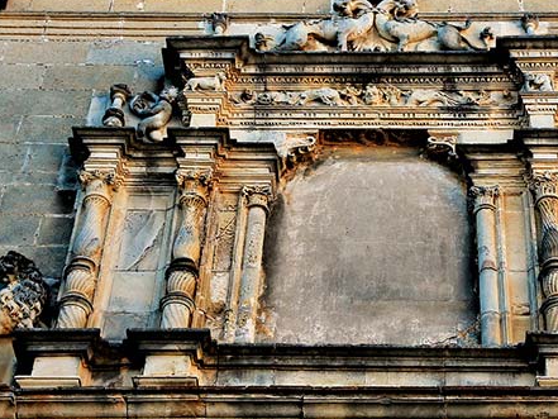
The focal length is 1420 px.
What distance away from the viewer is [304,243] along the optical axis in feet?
30.9

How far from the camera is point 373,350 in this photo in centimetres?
834

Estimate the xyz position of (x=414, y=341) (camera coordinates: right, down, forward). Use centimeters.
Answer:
(83, 81, 871)

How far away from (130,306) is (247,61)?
7.79 ft

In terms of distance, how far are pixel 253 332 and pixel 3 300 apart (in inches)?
60.3

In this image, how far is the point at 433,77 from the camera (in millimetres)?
10298

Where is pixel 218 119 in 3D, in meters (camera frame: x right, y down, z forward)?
(-0.43, -0.64, 10.07)

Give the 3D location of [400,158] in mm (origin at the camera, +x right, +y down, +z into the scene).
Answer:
(860, -358, 9997)

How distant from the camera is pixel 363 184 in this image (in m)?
9.83

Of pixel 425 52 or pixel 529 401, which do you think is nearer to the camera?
pixel 529 401

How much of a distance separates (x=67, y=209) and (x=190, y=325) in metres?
1.56

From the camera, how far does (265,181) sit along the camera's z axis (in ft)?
31.7

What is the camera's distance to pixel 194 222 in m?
9.26

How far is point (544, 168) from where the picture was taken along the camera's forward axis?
31.0ft

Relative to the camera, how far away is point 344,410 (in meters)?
7.88

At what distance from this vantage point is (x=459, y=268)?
9.16 m

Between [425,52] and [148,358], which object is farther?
[425,52]

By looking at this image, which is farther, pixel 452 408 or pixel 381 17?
pixel 381 17

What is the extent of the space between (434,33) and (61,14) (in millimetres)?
2960

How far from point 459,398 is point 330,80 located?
3.29 meters

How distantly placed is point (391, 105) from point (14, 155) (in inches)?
106
